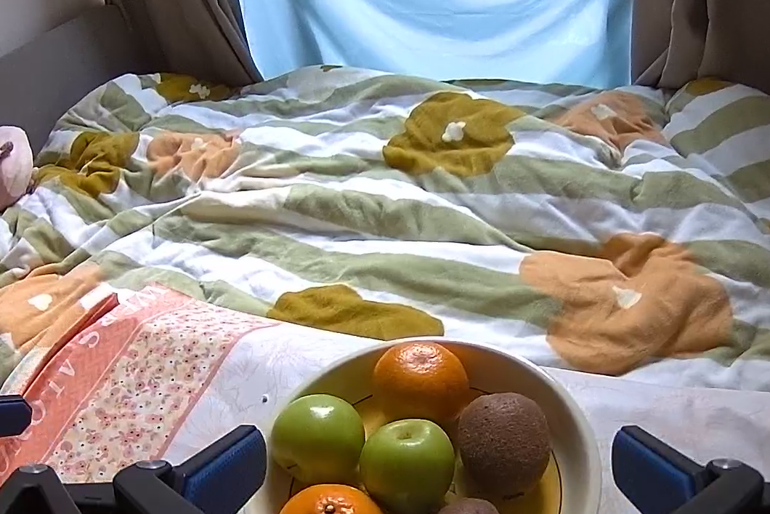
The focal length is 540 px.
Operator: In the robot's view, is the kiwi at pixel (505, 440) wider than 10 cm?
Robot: Nope.
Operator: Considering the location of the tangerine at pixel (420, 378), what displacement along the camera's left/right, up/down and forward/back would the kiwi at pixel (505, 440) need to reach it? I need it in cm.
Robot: Left 4.7 cm, up 3.0 cm, forward 3.3 cm.
